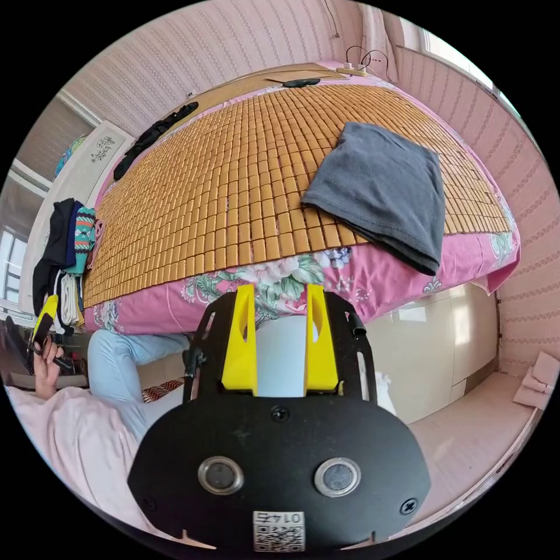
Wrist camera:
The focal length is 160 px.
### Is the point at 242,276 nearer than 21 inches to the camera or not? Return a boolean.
True

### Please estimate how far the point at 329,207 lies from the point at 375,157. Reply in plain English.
About 5.3 inches.

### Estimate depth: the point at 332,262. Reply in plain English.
That's 7.9 inches.

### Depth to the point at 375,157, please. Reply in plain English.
I'd say 7.6 inches.

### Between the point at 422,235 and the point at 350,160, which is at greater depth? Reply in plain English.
Looks like the point at 350,160.

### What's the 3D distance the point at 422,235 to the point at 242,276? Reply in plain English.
Around 10.4 inches.

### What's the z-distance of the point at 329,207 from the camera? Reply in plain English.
Maybe 8.4 inches.

